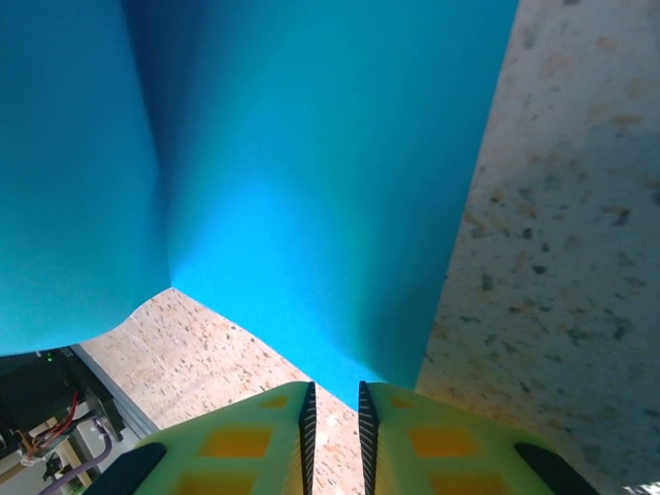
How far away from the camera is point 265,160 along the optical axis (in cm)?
9.1

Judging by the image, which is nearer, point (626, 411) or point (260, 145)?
point (626, 411)

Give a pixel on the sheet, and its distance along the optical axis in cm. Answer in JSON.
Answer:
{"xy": [330, 186], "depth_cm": 8.1}

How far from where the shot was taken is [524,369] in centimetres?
6.9

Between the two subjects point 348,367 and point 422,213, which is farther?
point 348,367

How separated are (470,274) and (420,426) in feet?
0.09

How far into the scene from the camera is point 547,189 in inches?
2.18

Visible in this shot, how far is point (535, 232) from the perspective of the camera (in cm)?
5.9

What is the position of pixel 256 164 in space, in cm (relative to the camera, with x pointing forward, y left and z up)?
(9.4, 1.8, 2.0)

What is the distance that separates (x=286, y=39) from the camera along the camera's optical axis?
74 millimetres

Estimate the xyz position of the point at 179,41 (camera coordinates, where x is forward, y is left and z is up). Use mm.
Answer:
(95, 36, 50)

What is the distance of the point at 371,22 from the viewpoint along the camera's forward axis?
6.2 cm

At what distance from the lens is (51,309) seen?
103mm

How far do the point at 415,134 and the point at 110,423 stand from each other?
434 mm

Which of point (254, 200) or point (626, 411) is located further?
point (254, 200)

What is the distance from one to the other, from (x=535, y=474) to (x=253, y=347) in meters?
0.10

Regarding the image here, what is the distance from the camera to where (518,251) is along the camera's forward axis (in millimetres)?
62
